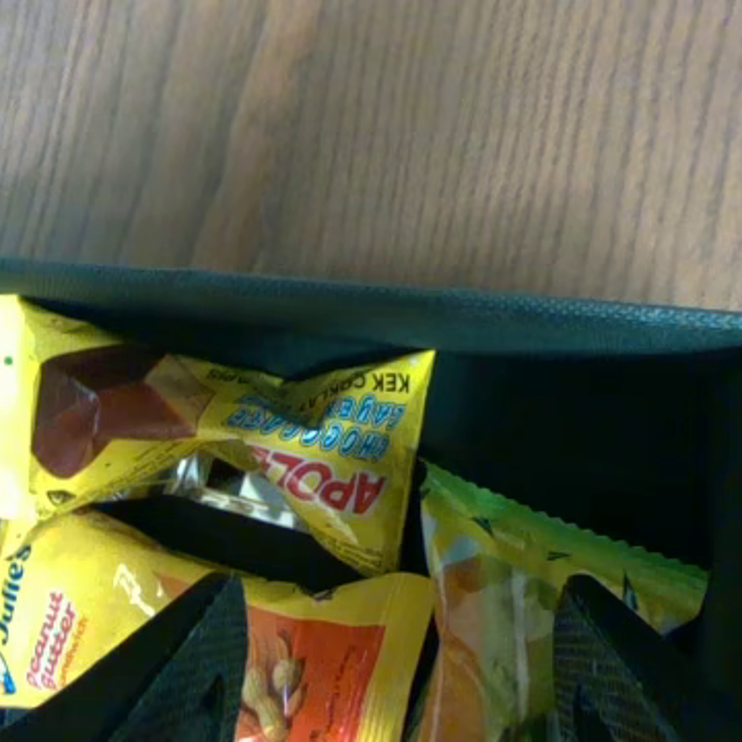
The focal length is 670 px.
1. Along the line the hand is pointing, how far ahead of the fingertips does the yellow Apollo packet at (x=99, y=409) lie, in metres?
About 0.054 metres.
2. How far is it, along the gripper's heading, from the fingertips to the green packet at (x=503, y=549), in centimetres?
Looks like 2.4 centimetres.
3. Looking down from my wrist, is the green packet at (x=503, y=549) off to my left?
No
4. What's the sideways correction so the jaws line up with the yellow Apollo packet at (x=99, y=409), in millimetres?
Roughly 63 millimetres to the left for the yellow Apollo packet at (x=99, y=409).
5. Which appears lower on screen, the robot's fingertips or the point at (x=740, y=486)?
The robot's fingertips are lower in the photo.
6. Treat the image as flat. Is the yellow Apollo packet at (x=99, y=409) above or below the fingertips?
The yellow Apollo packet at (x=99, y=409) appears above the fingertips in the image.
